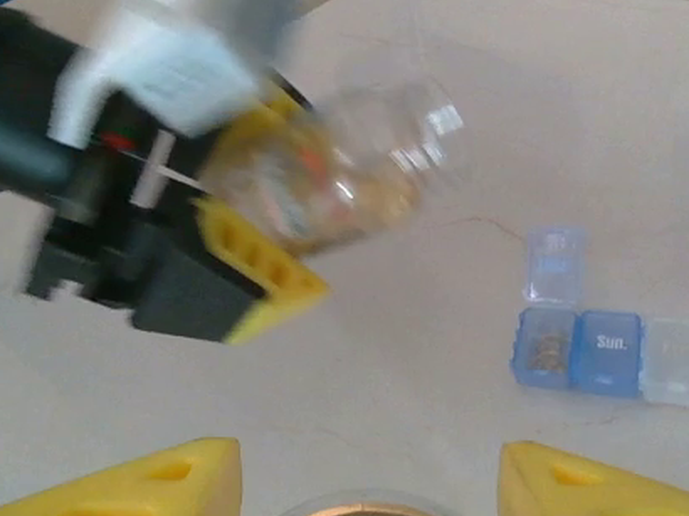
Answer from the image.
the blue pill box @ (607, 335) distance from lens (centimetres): 30.6
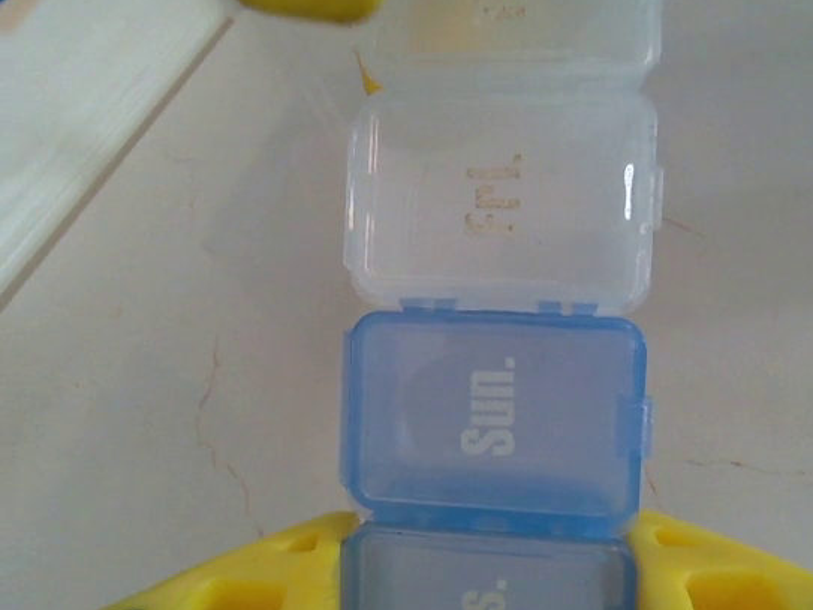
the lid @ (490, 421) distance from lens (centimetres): 7.6
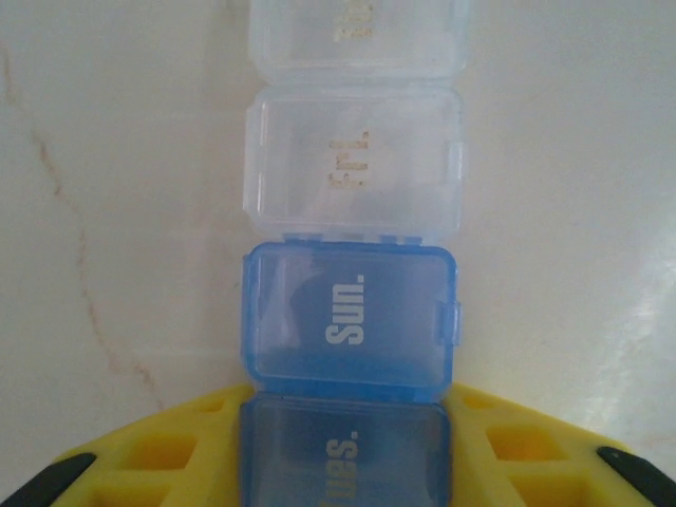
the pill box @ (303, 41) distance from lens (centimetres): 8.3
